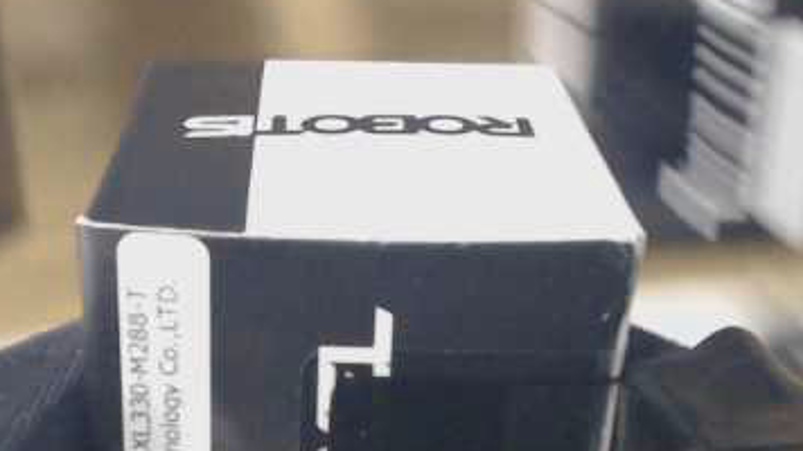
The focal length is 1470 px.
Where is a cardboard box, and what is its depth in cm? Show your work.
Location: (362, 267)
Opposite edges: (94, 411), (613, 415)
Size in pixels = sqrt((613 - 94)**2 + (415 - 411)**2) = 519 px
True size ~ 4.3 cm
Distance = focal length * true size / size in pixels = 1470 * 4.3 / 519 = 12.2 cm
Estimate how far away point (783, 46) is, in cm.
26.2
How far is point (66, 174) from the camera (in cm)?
32.7
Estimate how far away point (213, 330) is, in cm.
11.9
